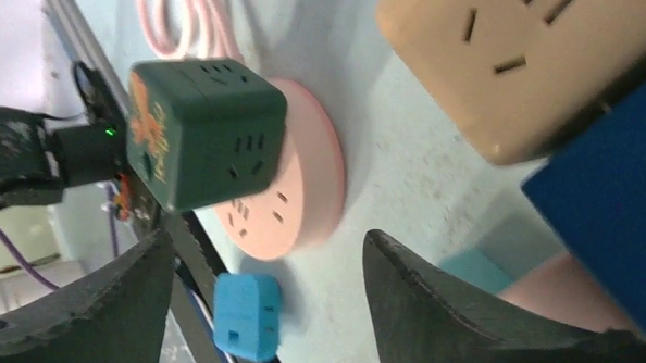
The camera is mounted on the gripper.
Is the dark green adapter located at <206, 123> found to the left or right of the socket located at <532, 9> in this wrist-cam image?
Answer:
Left.
which direction does the blue plug located at <247, 293> need to be dragged to reach the socket located at <532, 9>, right or left?
Answer:
Right.
So to get the socket located at <532, 9> to the dark green adapter located at <206, 123>, are we moving it closer to the camera or farther from the camera?
Answer:
Farther.
